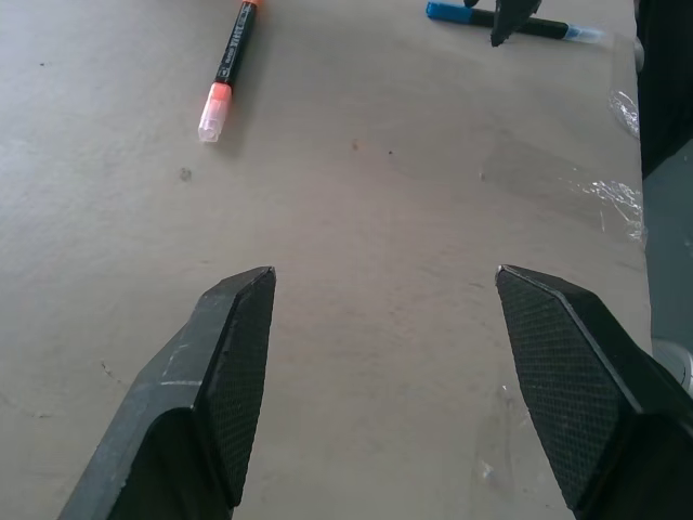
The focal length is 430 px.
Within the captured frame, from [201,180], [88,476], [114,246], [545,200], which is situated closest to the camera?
[88,476]

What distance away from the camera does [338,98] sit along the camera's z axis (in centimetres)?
24.1

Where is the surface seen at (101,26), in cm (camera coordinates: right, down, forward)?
(-13.7, -13.1, 23.5)

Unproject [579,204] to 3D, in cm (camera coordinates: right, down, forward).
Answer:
(12.8, -3.1, 23.3)

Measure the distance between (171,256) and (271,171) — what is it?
63mm

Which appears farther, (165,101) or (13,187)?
(165,101)

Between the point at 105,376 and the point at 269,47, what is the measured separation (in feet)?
0.671

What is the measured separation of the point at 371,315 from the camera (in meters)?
0.172

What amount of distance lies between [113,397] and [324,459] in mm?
72

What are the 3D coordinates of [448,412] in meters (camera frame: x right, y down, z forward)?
(0.038, 0.056, 0.156)

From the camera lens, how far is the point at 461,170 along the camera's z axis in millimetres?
228

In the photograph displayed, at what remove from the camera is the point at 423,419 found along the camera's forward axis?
153 mm

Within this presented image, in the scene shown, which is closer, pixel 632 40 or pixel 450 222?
pixel 450 222

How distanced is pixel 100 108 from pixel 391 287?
0.538ft

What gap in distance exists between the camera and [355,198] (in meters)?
0.204

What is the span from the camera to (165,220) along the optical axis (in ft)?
0.586

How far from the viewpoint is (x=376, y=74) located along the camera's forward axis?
0.847 feet

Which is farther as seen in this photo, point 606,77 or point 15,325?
point 606,77

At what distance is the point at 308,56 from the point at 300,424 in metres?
0.211

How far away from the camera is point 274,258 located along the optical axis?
17.8 cm

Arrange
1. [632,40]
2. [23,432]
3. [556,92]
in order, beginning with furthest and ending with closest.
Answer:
[632,40] > [556,92] > [23,432]

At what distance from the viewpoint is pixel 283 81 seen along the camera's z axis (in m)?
0.240
